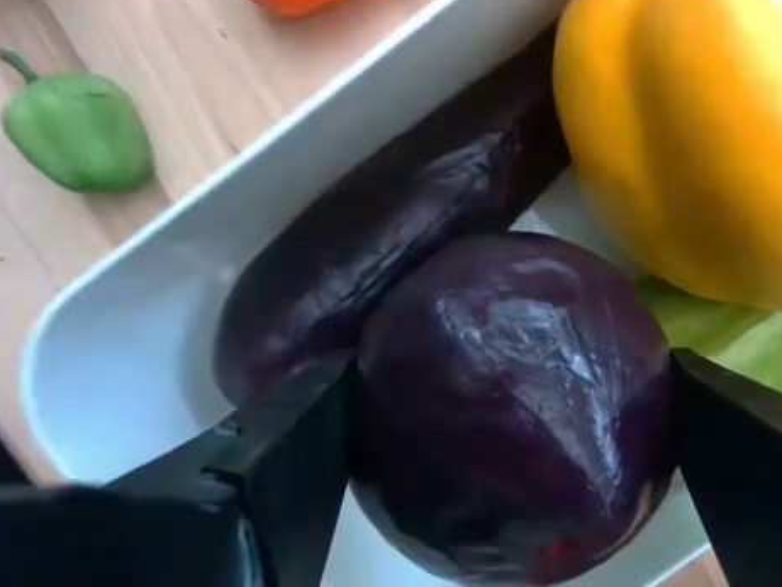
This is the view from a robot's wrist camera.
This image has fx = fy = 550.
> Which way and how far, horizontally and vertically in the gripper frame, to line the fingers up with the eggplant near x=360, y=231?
3.8 cm to the left, then 2.0 cm up
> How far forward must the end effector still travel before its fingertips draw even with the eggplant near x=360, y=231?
3.5 cm
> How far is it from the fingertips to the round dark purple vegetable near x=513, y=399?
2.5 cm
